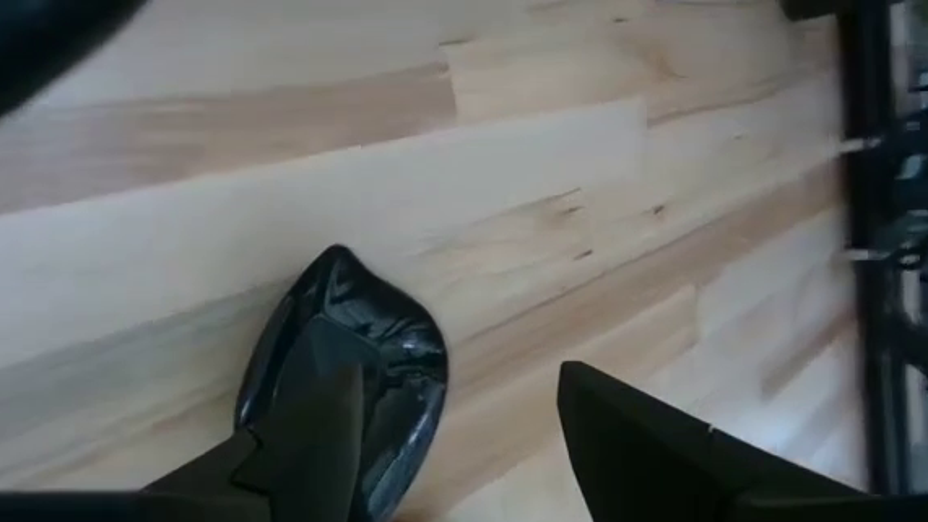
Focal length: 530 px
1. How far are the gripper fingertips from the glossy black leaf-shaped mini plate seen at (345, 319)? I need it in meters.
0.098
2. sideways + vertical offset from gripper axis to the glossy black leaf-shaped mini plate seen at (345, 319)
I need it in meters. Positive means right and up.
[-0.037, -0.021]
